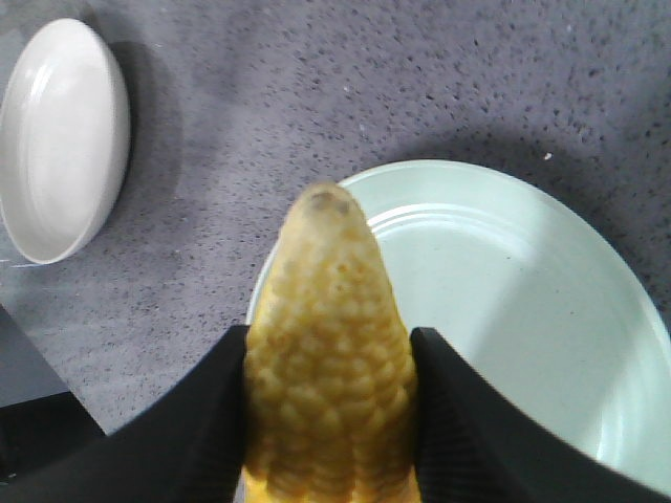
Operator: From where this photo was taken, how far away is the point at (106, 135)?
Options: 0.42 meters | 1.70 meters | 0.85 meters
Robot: 0.42 meters
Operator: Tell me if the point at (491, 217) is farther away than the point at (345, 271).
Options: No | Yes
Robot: Yes
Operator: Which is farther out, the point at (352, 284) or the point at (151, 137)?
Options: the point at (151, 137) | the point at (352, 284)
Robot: the point at (151, 137)
